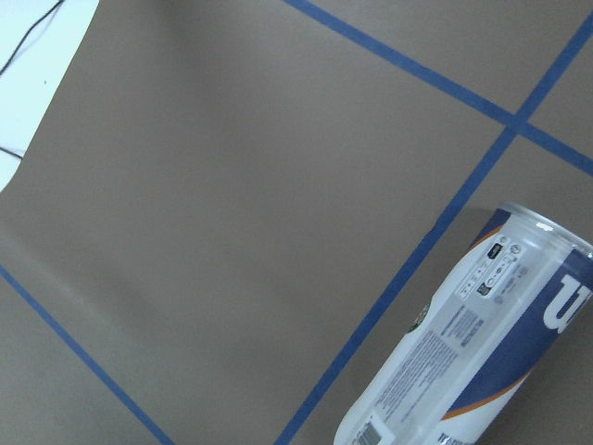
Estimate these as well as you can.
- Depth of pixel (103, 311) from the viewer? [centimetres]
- ~45.3 cm.
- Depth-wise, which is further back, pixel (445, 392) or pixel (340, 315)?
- Pixel (340, 315).
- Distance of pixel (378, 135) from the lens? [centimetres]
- ~34.2 cm.
